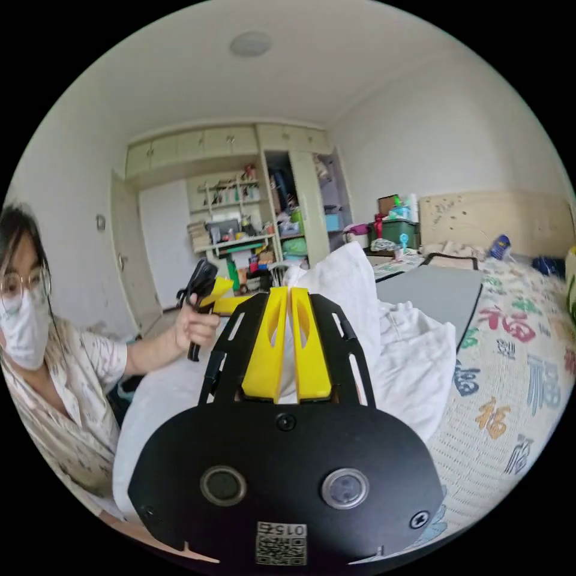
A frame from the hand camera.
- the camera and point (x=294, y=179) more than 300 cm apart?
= yes
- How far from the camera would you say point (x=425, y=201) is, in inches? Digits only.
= 128.3
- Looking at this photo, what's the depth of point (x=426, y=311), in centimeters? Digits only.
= 97.1
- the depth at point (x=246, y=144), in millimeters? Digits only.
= 4673
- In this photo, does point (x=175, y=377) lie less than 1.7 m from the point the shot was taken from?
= yes
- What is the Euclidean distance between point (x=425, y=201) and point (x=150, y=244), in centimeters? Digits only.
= 933.4
